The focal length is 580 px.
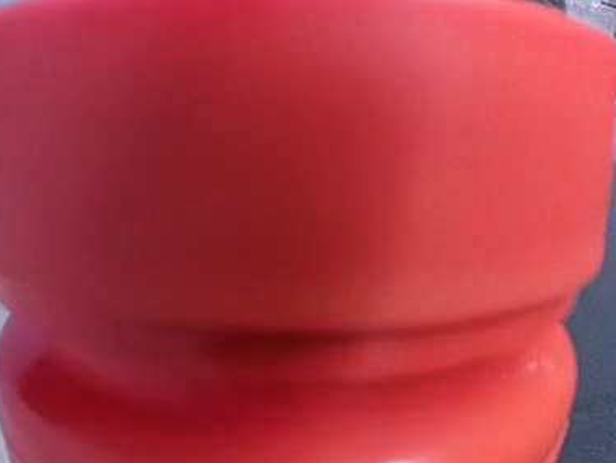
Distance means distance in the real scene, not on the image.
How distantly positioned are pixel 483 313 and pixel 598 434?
31.8 cm

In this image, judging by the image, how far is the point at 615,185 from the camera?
0.552 m

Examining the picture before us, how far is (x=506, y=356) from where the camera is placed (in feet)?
0.163

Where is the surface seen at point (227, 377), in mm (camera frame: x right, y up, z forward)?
(-6, -11, 43)

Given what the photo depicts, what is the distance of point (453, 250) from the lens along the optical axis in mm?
41

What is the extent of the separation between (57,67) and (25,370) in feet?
0.098

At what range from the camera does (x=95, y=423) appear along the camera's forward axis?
45 mm

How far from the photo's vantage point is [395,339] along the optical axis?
4.3 centimetres

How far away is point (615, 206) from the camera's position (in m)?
0.517

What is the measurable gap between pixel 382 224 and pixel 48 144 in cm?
2.5

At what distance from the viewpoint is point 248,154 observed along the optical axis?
0.037 meters

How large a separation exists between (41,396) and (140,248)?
0.021 meters

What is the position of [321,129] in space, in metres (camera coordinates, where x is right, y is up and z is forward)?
(0.001, 0.007, 0.037)

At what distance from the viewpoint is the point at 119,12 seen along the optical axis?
37mm

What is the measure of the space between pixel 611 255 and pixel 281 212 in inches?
19.14

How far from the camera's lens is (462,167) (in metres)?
0.040

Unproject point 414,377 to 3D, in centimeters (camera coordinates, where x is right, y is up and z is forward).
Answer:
(0.9, -1.2, 4.6)
